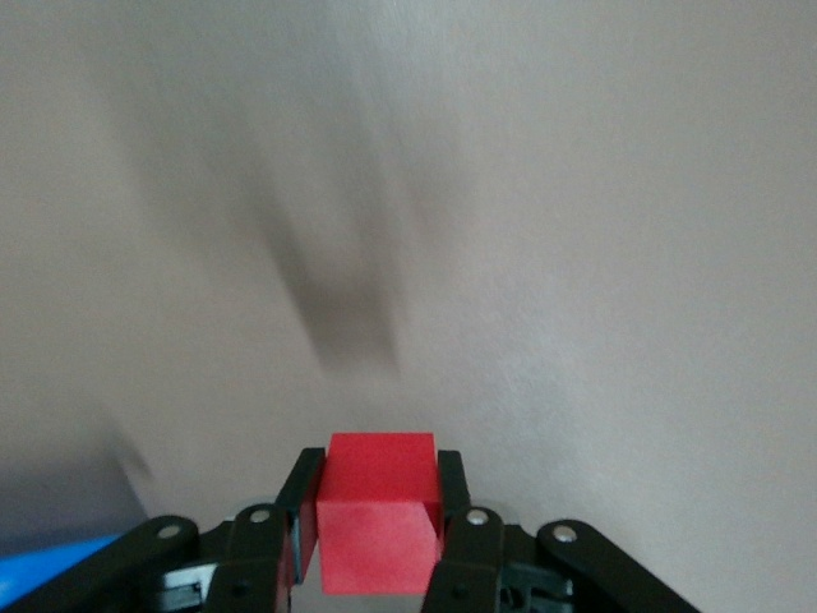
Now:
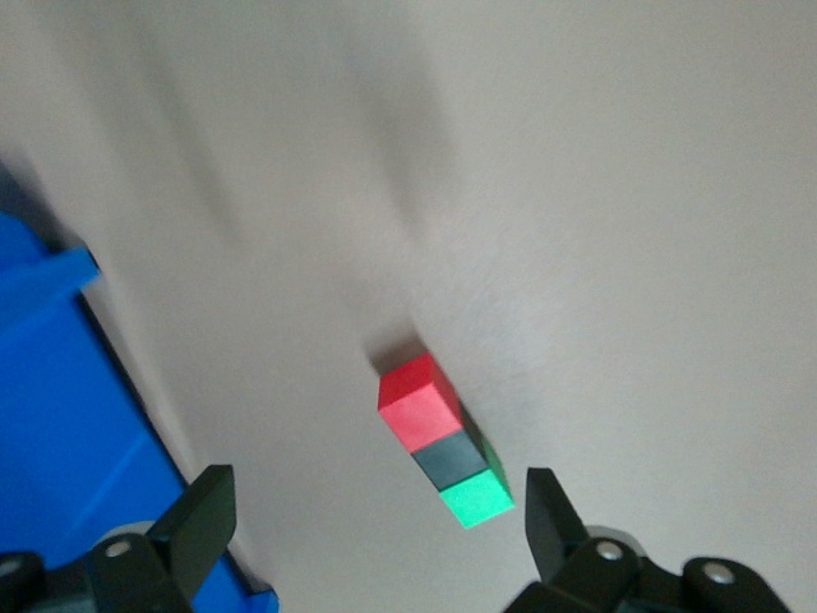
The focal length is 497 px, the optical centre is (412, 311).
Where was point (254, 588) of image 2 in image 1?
out of view
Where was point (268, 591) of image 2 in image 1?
out of view
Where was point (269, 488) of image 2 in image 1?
out of view
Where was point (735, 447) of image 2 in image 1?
out of view
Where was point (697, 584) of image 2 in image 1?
on the gripper
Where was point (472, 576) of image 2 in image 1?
out of view
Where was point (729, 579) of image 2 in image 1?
on the gripper
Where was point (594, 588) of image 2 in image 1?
on the gripper
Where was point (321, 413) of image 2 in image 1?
out of view
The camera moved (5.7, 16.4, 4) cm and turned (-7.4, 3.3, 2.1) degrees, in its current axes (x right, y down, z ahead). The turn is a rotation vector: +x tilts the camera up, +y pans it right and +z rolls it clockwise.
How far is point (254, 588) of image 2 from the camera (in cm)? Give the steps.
Match in image 1: out of view, so can't triangulate
Depth by eye ≈ 33.6 cm
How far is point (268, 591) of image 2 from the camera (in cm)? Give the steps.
Match in image 1: out of view, so can't triangulate
Depth by eye ≈ 33.3 cm
